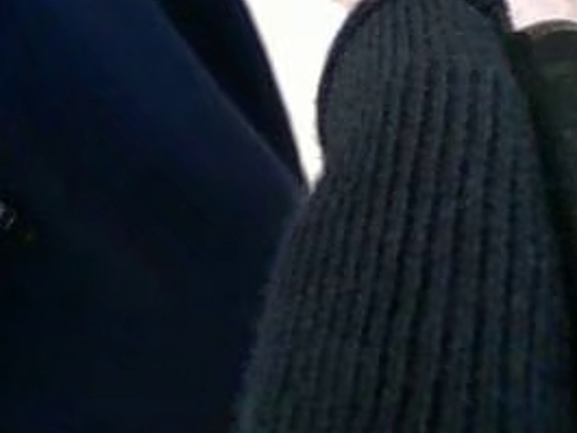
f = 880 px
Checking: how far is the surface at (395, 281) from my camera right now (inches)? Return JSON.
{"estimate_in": 2.5}
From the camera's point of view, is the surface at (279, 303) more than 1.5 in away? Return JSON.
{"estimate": true}
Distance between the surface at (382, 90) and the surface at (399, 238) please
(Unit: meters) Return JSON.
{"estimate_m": 0.015}
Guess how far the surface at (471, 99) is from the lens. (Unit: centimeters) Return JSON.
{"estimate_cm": 6.6}
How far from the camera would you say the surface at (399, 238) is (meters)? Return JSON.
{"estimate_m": 0.062}
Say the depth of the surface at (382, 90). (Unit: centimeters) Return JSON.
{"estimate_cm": 7.0}
